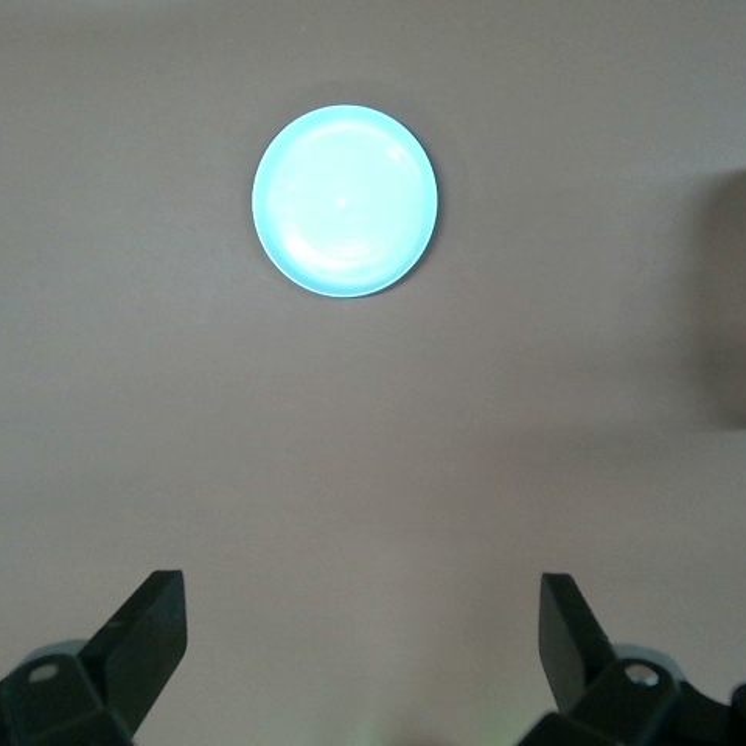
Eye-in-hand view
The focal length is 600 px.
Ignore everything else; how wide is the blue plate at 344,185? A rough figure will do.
19 cm
